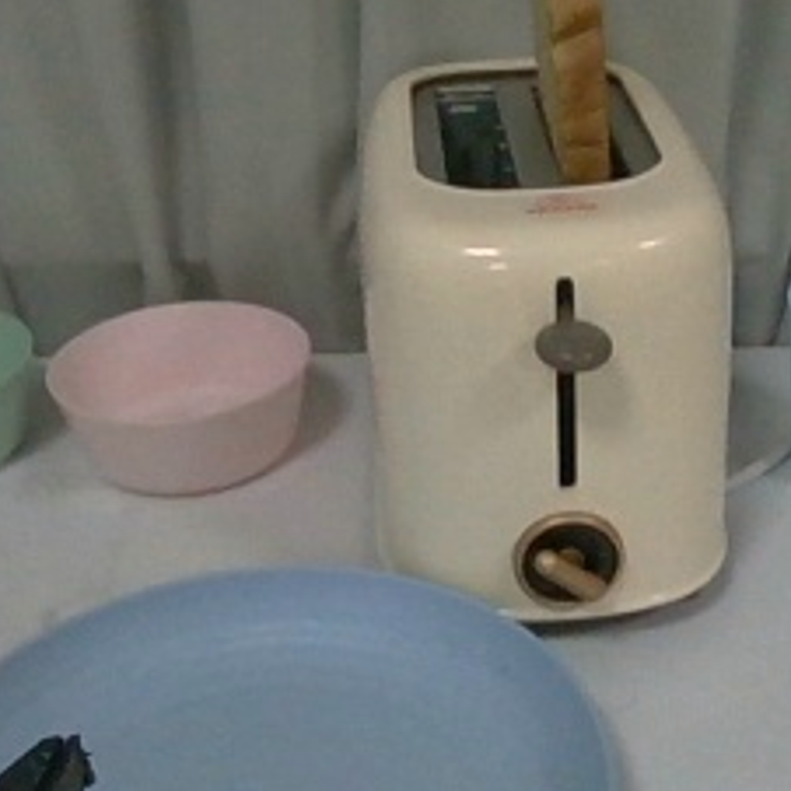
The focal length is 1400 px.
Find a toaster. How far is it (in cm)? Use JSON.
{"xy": [544, 313], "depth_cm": 45.2}
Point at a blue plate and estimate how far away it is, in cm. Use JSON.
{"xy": [358, 782], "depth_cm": 45.6}
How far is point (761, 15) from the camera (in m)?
0.614
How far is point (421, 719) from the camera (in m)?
0.482
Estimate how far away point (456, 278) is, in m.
0.452
